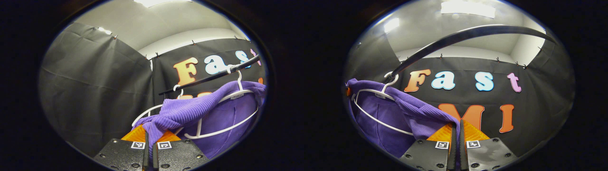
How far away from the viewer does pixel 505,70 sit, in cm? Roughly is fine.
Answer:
Approx. 78 cm.
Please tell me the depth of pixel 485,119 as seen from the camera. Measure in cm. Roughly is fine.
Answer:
Approx. 51 cm.
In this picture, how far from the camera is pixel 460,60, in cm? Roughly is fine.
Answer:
Approx. 83 cm.
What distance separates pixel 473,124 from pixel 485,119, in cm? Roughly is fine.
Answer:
Approx. 10 cm.
